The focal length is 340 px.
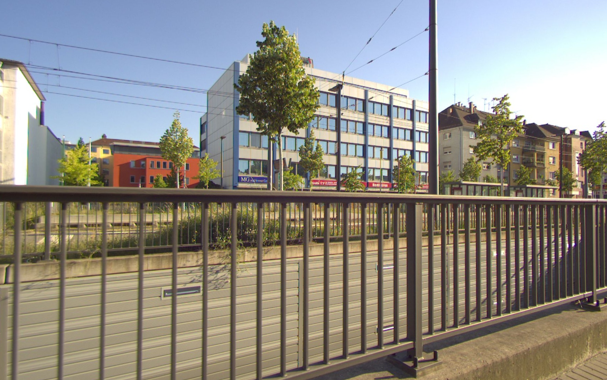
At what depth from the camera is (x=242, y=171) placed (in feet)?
139

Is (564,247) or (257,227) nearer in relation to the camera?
(564,247)

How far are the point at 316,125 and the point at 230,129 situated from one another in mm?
12360

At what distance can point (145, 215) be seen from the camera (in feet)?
54.1

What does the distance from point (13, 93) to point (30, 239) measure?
109 feet

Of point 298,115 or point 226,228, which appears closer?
point 226,228

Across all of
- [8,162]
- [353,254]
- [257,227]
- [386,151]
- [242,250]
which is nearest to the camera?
[242,250]

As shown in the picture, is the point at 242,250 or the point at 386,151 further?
the point at 386,151

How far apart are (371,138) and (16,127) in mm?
43024

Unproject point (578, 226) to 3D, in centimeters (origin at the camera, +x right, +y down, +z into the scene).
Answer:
(262, 34, 325)

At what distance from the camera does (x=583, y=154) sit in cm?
1908

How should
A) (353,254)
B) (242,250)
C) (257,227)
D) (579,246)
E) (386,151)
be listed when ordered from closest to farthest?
1. (579,246)
2. (242,250)
3. (257,227)
4. (353,254)
5. (386,151)

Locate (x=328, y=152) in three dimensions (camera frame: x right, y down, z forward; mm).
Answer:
(3546, -5157, 48806)

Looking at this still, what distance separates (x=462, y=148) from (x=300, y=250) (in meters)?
64.6

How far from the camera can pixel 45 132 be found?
42010mm

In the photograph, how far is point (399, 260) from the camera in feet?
29.6

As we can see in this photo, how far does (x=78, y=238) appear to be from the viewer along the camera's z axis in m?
7.81

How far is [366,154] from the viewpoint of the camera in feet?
173

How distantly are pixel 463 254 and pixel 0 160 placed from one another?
38743mm

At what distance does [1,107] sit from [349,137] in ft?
130

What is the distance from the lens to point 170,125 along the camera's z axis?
21.0 metres

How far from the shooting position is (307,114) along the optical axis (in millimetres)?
8531

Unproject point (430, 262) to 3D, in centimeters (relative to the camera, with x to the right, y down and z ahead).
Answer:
(361, 198, 969)
